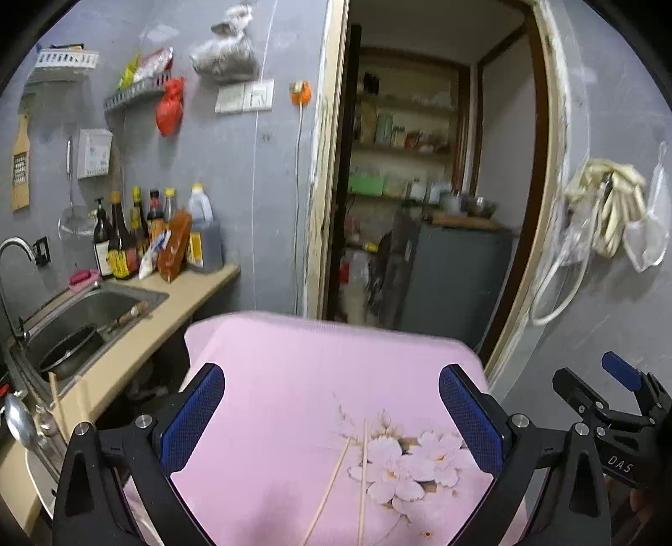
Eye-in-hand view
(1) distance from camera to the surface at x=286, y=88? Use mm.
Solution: roughly 513 millimetres
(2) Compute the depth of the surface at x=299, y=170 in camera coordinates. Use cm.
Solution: roughly 62.0 centimetres
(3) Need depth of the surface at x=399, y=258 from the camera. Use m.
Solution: roughly 1.290 metres
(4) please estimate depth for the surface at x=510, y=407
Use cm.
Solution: roughly 78.8 centimetres
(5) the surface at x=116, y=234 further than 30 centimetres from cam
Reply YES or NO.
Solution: YES
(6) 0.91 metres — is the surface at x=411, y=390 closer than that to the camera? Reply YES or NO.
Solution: YES
